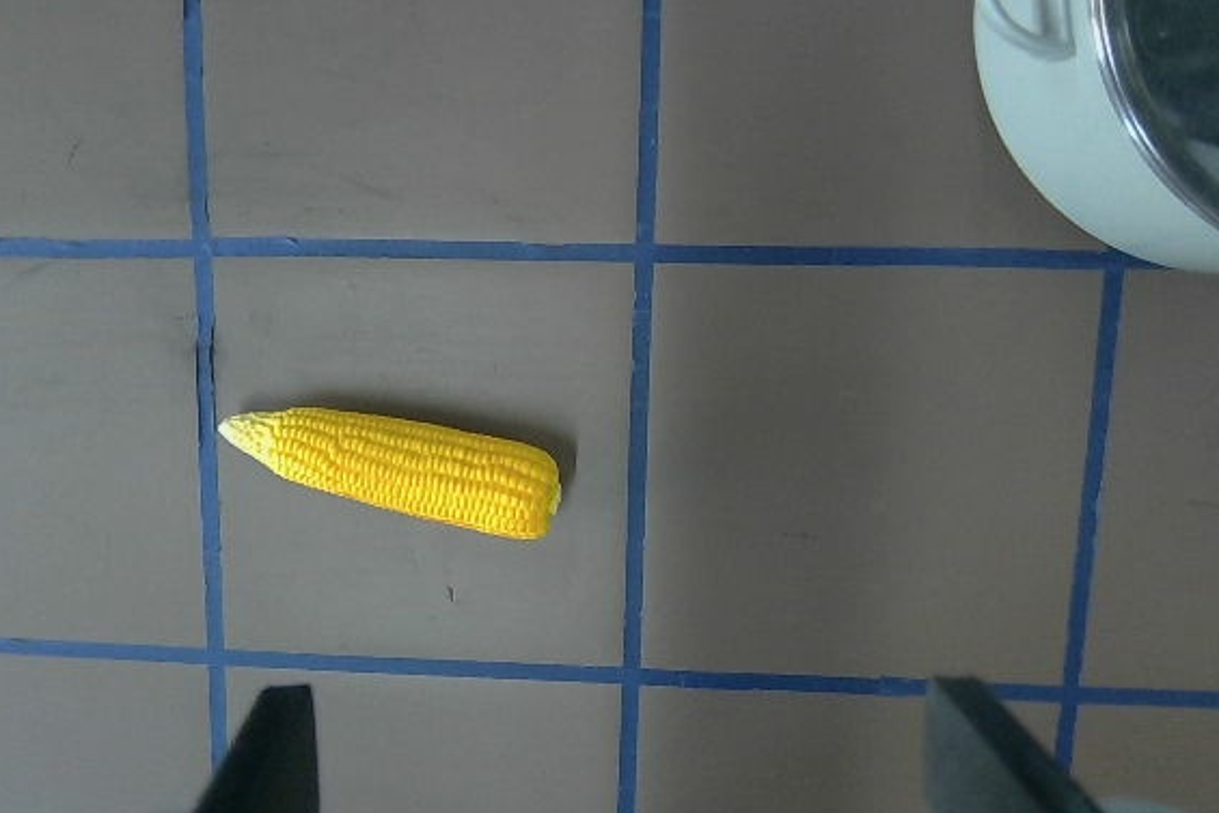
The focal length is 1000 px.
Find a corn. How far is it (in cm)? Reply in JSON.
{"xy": [395, 469], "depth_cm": 50.7}
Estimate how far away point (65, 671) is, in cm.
58.8
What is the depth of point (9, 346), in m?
0.56
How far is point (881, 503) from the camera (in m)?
0.54
